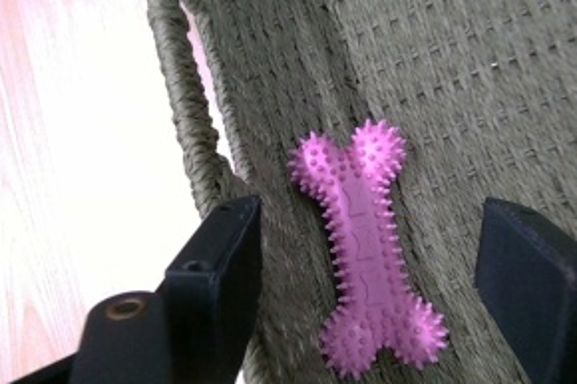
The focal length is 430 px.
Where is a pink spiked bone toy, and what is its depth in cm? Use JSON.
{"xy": [383, 317], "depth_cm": 19.3}
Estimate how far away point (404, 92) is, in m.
0.236
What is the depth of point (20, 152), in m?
0.279
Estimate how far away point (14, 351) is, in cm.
25.8
